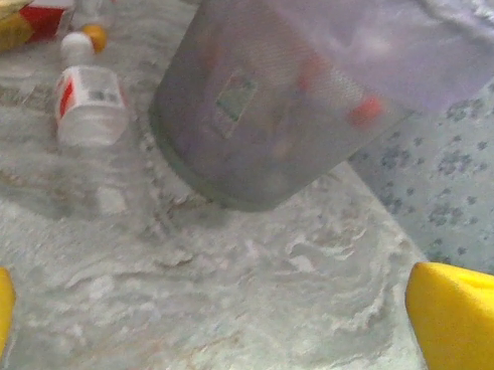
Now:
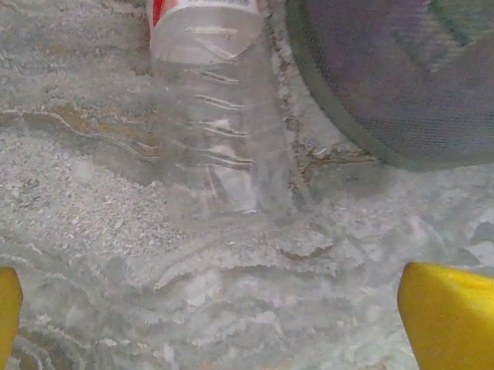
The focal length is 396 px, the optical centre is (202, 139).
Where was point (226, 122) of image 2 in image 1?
[111, 179]
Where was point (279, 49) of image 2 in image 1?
[145, 138]
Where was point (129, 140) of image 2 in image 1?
[44, 192]
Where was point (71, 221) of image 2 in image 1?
[4, 243]
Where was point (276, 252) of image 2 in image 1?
[152, 263]
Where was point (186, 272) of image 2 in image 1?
[88, 276]
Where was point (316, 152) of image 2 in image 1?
[175, 200]
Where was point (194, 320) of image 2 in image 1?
[95, 308]
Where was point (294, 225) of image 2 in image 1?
[163, 246]
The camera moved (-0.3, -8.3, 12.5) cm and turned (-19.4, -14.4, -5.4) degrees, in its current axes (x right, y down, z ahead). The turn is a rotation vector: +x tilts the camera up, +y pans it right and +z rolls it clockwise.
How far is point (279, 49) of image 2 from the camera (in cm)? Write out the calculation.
Match in image 1: (145, 138)
Lens distortion: small
Without the rotation = (145, 138) rotated by (19.4, 14.4, 5.4) degrees = (253, -3)
Parallax in y = -3 - 49 = -52 px
Pixels from centre = -3 - 139 = -142 px
Depth = (focal length × move down - pixels from centre × move ahead) / parallax = (396 × (-8.3) - (-142) × 12.5) / (-52) = (-3286.8 - (-1775)) / (-52) = -1511.8 / (-52) = 29.1 cm
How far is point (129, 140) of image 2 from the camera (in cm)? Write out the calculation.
Match in image 1: (44, 192)
Lens distortion: small
Without the rotation = (44, 192) rotated by (19.4, 14.4, 5.4) degrees = (152, 47)
Parallax in y = 47 - 140 = -93 px
Pixels from centre = 47 - 139 = -92 px
Depth = (focal length × move down - pixels from centre × move ahead) / parallax = (396 × (-8.3) - (-92) × 12.5) / (-93) = (-3286.8 - (-1150)) / (-93) = -2136.8 / (-93) = 23.0 cm
